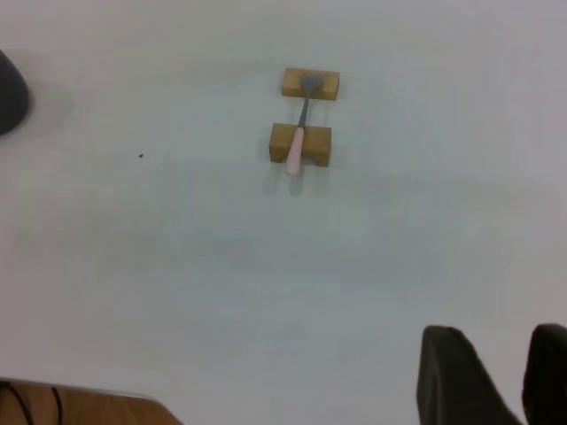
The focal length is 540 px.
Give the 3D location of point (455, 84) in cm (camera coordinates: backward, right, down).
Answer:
(-60.2, 19.6, -14.7)

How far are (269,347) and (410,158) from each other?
0.24 m

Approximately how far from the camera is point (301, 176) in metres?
0.55

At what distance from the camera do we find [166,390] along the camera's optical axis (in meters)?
0.46

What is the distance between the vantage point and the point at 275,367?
46.0 centimetres

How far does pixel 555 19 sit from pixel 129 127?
1.683 ft

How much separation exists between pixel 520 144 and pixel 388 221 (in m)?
0.17

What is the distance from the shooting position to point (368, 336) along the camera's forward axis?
469 mm

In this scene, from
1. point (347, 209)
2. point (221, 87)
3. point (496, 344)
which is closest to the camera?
point (496, 344)

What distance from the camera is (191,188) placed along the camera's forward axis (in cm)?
55.5

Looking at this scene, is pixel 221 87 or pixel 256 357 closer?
pixel 256 357

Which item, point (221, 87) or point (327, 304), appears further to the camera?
point (221, 87)

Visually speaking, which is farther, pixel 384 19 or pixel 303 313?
pixel 384 19

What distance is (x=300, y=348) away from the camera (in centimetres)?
46.7

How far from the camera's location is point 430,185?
1.772 ft

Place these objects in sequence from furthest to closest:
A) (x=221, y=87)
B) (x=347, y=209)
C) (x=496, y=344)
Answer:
(x=221, y=87), (x=347, y=209), (x=496, y=344)

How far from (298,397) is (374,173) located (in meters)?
0.23

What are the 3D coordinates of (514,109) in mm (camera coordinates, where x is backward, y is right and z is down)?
(-581, 251, -115)

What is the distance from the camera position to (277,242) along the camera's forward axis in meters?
0.52

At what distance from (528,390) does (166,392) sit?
1.236 feet

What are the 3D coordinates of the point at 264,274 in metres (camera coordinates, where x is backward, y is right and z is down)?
(-0.503, -0.014, 0.054)

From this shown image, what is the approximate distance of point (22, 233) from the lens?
541 millimetres

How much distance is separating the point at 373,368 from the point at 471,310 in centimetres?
10.3
